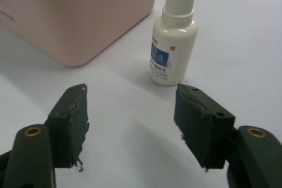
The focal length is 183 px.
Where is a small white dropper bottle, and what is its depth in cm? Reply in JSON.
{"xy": [171, 40], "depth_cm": 12.2}
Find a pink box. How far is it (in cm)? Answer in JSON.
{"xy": [64, 15], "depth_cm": 13.5}
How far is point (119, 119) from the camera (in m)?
0.143
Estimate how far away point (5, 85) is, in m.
0.176
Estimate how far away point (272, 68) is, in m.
0.161
